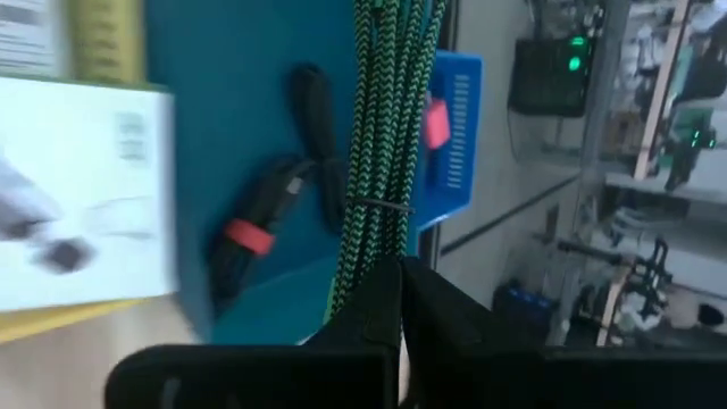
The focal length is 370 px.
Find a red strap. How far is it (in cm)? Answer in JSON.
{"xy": [243, 232], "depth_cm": 24.1}
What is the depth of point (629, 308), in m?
2.494
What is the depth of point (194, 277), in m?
0.192
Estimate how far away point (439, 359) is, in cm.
6.9
